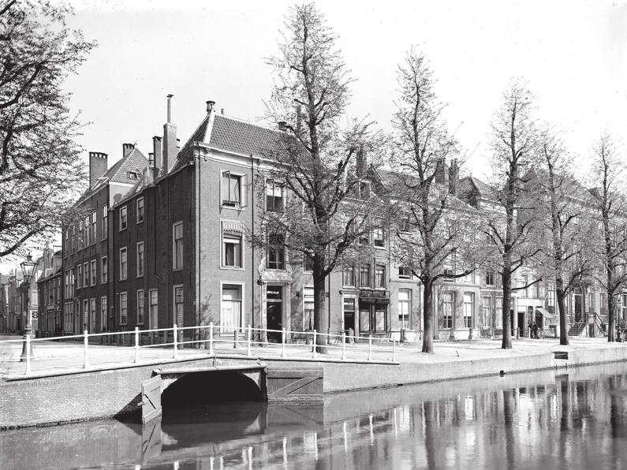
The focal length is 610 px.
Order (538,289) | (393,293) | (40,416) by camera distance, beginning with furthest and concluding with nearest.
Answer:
(538,289), (393,293), (40,416)

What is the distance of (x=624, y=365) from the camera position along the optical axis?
34.1 metres

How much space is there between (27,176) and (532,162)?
85.8ft

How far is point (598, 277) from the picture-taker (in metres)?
45.0

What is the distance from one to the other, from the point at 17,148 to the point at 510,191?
24.2 m

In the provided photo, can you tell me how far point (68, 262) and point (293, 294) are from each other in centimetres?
2577

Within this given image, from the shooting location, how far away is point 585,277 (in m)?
39.2

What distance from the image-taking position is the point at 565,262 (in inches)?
1418

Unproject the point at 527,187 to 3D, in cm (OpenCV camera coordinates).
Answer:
(1159, -259, 3323)

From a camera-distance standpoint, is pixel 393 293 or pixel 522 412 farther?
pixel 393 293

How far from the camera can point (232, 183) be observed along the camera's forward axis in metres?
30.5

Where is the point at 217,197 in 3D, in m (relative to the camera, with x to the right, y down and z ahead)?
(-4.68, -1.82, 29.79)

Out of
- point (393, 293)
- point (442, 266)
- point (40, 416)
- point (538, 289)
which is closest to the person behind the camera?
point (40, 416)

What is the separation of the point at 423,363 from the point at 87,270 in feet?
94.2

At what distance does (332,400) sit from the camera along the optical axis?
20.8 meters

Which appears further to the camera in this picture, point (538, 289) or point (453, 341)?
point (538, 289)

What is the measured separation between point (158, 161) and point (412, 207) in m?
15.4

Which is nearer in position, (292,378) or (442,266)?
(292,378)

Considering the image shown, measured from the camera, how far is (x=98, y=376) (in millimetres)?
16574

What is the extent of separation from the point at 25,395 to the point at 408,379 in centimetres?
1424

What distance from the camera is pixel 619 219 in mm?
44296

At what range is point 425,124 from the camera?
28394mm

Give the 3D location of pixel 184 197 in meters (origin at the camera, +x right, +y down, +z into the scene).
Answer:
(-6.41, -1.86, 30.37)
